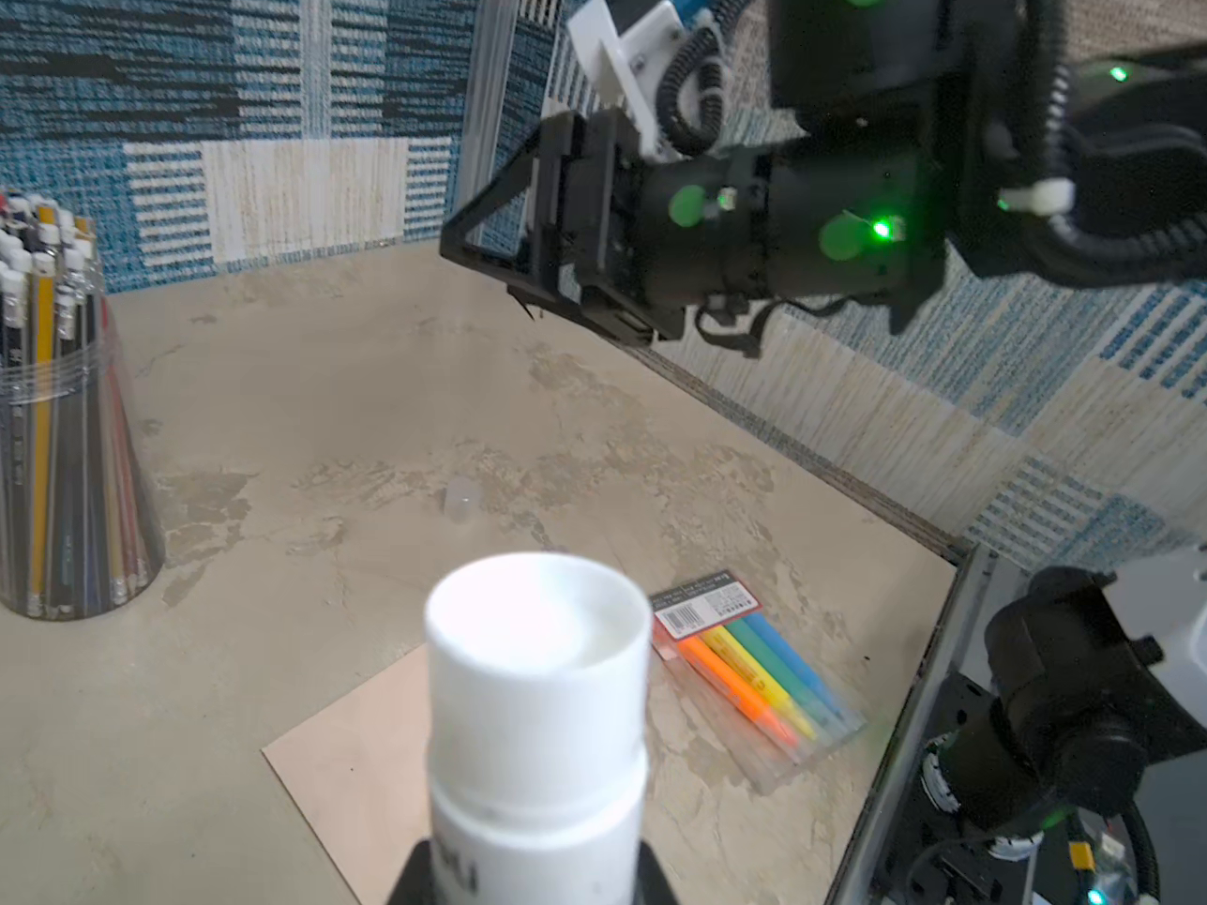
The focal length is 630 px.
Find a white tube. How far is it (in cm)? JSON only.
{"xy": [510, 785], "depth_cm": 6.0}
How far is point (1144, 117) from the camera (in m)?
0.188
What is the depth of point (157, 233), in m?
0.613
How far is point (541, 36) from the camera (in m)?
0.729
